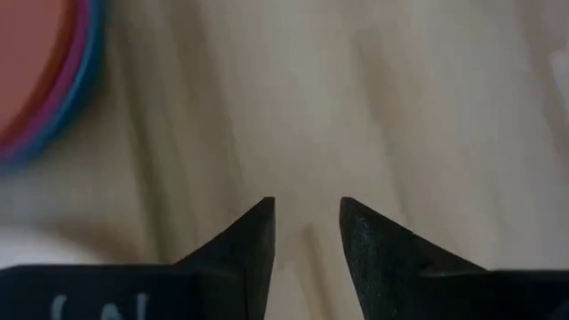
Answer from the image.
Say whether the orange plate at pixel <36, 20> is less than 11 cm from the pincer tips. no
